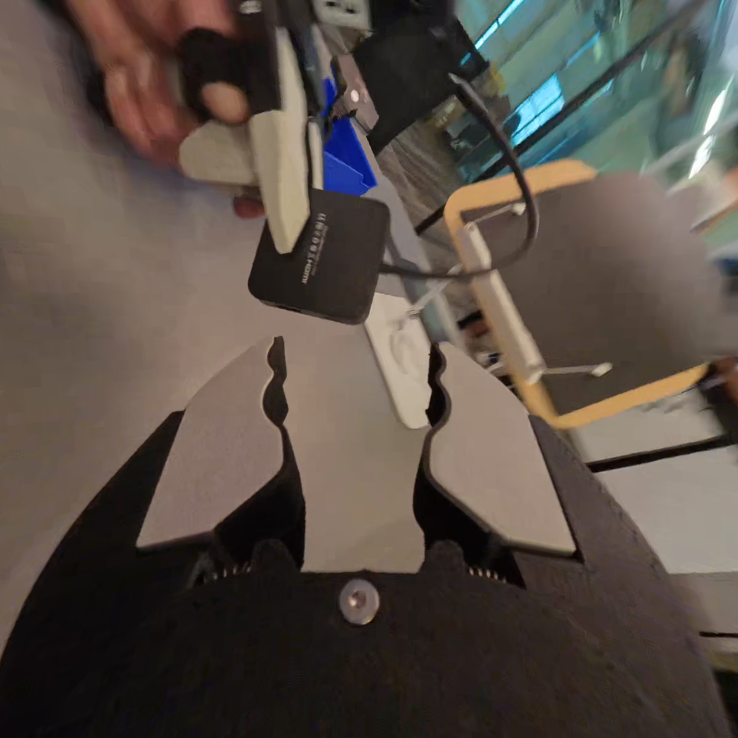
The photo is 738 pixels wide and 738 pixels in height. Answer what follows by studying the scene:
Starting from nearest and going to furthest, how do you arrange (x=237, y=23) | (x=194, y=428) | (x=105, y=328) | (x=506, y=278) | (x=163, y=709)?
(x=163, y=709) → (x=194, y=428) → (x=237, y=23) → (x=105, y=328) → (x=506, y=278)

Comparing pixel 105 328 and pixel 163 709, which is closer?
pixel 163 709

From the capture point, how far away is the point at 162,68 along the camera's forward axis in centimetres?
16.5

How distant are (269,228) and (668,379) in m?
0.479

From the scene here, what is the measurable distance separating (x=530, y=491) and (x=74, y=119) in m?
0.437

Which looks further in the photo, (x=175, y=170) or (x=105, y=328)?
(x=175, y=170)

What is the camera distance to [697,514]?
3550 mm

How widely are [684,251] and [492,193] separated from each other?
27.9cm

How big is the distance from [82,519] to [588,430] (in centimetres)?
483.3

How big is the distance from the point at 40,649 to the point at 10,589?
18.6cm

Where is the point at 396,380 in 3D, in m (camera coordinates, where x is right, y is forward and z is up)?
(0.038, 0.488, -0.016)

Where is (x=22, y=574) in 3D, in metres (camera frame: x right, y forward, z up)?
(-0.174, 0.164, -0.103)

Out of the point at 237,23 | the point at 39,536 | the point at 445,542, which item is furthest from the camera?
the point at 39,536

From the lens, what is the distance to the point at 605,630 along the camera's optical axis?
0.051 m

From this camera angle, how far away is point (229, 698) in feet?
0.130

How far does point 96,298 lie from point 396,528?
0.351 meters

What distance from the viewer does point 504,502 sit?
0.069m

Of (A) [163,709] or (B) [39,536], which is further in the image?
(B) [39,536]

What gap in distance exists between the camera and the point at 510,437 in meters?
0.084

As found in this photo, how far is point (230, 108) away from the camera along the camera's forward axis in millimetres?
144

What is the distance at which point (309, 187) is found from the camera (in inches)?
6.66

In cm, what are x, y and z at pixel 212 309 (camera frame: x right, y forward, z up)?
(-14.7, 31.1, 5.6)

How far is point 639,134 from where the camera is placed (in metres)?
4.705
